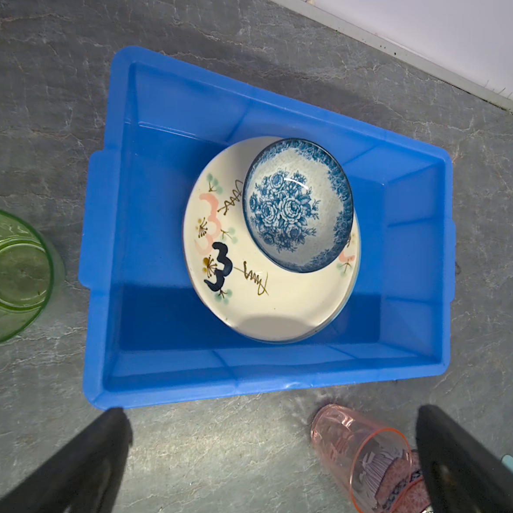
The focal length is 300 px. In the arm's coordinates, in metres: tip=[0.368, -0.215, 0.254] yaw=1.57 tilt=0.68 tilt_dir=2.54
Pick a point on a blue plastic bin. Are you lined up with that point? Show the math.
Blue plastic bin: pixel (163, 353)
Spot straight below the gripper: (169, 329)
Error right in the image ~ -0.007 m
Error up in the image ~ -0.021 m
Image right, in the arm's axes = (cos(yaw), sin(yaw)) = (cos(1.57), sin(1.57)) = (0.001, 1.000)
Image up, in the arm's axes = (-sin(yaw), cos(yaw)) = (-1.000, 0.001)
Move = error right * image right + error up * image up = -0.007 * (0.001, 1.000) + (-0.021) * (-1.000, 0.001) = (0.021, -0.007) m
New position = tip + move = (0.368, -0.215) + (0.021, -0.007) = (0.389, -0.222) m
Length of the move = sqrt(0.021**2 + (-0.007)**2) = 0.022 m
Lined up (within 0.02 m)? 0.022 >= 0.02, so no
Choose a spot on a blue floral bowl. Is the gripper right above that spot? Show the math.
Blue floral bowl: pixel (297, 190)
Spot straight below the gripper: (169, 329)
Error right in the image ~ 0.122 m
Error up in the image ~ 0.137 m
Image right, in the arm's axes = (cos(yaw), sin(yaw)) = (cos(1.57), sin(1.57)) = (0.001, 1.000)
Image up, in the arm's axes = (-sin(yaw), cos(yaw)) = (-1.000, 0.001)
Move = error right * image right + error up * image up = 0.122 * (0.001, 1.000) + 0.137 * (-1.000, 0.001) = (-0.137, 0.122) m
New position = tip + move = (0.368, -0.215) + (-0.137, 0.122) = (0.231, -0.093) m
Length of the move = sqrt((-0.137)**2 + 0.122**2) = 0.183 m
Lined up (within 0.02 m)? 0.183 >= 0.02, so no
